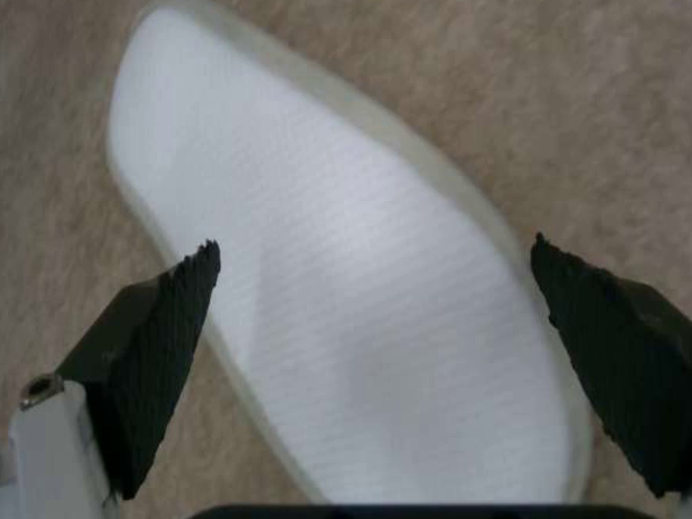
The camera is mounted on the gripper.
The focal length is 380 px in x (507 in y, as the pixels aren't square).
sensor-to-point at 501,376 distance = 144 mm
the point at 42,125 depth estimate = 240 mm
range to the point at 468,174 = 157 mm
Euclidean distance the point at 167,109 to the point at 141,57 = 37 mm
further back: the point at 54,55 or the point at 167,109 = The point at 54,55
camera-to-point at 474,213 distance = 154 mm
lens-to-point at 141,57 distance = 217 mm
